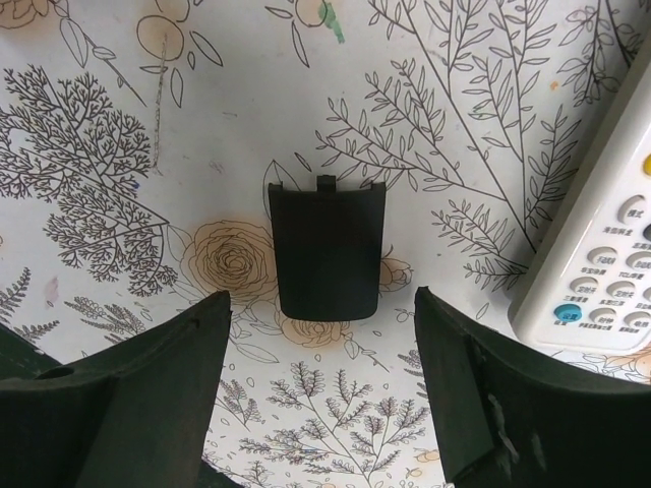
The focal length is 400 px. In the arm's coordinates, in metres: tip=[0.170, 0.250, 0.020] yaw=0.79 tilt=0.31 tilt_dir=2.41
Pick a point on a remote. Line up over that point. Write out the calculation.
Remote: pixel (582, 299)
Where the gripper would land: (322, 294)
Error right in the picture: about 0.084 m
Error up in the picture: about 0.013 m
Picture right, in the arm's axes = (cos(yaw), sin(yaw)) = (cos(0.79), sin(0.79)) = (0.704, 0.710)
Picture up, in the arm's axes = (-sin(yaw), cos(yaw)) = (-0.710, 0.704)
Move = error right * picture right + error up * picture up = 0.084 * (0.704, 0.710) + 0.013 * (-0.710, 0.704) = (0.050, 0.069) m
New position = tip + move = (0.170, 0.250) + (0.050, 0.069) = (0.220, 0.319) m
Length of the move = sqrt(0.050^2 + 0.069^2) = 0.085 m
Lined up already (within 0.02 m)? 0.085 >= 0.02, so no
